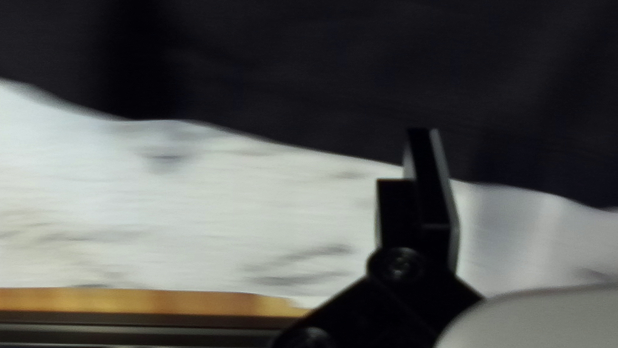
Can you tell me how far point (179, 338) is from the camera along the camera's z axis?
28.9cm

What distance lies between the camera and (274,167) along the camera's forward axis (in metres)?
0.247

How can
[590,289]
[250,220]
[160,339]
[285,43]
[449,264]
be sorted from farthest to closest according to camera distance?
[160,339] → [250,220] → [285,43] → [449,264] → [590,289]

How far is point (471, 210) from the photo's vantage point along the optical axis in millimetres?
254

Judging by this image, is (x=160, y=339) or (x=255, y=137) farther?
(x=160, y=339)

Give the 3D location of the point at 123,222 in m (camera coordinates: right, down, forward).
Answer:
(-0.075, 0.020, 0.263)

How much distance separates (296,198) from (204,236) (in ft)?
0.141

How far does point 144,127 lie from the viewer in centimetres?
23.9

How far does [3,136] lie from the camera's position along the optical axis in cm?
24.3

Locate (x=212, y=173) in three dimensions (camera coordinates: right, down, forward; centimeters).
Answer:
(-3.7, -0.1, 24.9)

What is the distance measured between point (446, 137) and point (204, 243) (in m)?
0.111

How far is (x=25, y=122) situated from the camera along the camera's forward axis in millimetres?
240

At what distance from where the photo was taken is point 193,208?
0.258 meters

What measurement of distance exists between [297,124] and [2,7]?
0.107 metres

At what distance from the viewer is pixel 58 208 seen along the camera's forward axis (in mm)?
260

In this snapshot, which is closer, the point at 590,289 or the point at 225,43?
the point at 590,289

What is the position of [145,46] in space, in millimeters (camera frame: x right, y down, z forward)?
(-57, -45, 221)

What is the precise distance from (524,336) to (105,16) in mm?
186

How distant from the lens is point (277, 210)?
0.845 ft

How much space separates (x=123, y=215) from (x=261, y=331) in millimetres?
84

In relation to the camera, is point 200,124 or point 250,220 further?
point 250,220

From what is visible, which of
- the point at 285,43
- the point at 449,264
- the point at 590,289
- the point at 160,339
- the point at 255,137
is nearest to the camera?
the point at 590,289

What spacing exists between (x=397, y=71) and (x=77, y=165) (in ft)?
0.423
